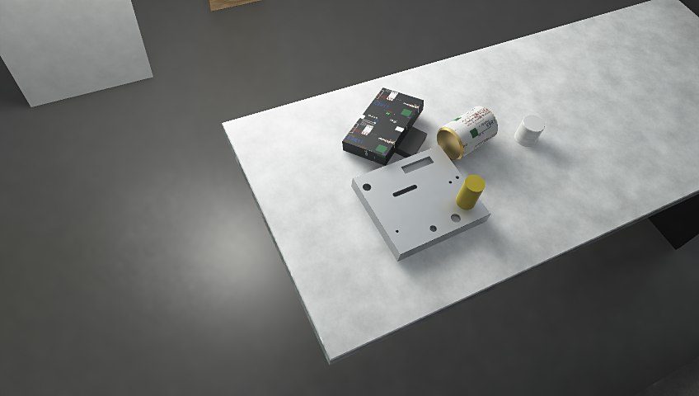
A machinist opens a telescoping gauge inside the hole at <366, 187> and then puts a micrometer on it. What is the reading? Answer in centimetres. 1.7 cm.
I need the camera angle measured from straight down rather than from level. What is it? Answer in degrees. 33 deg.
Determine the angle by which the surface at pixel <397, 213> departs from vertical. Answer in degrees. 90 deg.
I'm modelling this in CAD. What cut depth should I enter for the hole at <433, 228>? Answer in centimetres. 1.0 cm.
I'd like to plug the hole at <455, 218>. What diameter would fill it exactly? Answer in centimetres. 1.9 cm.
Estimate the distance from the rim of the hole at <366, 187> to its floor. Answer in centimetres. 1.4 cm.
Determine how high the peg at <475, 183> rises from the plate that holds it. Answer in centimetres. 6.2 cm.
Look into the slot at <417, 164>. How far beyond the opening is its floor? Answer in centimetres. 0.9 cm.
